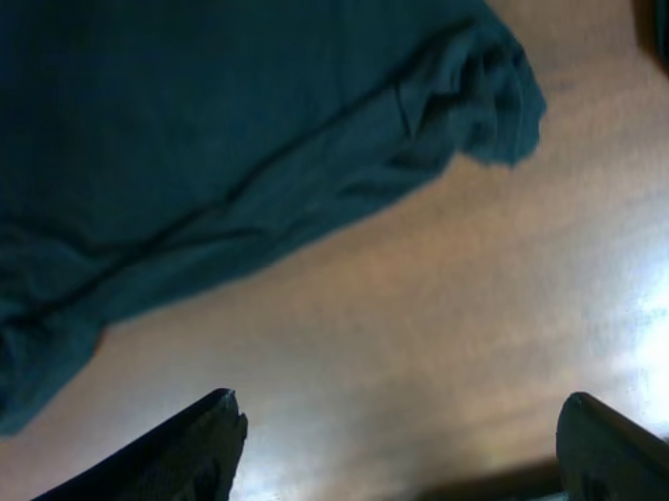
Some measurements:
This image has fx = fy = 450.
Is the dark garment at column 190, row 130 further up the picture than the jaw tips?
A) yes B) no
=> A)
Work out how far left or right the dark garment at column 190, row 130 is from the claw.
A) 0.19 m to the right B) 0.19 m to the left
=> B)
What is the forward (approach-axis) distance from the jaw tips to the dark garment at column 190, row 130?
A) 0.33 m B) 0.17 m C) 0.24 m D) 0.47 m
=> A)
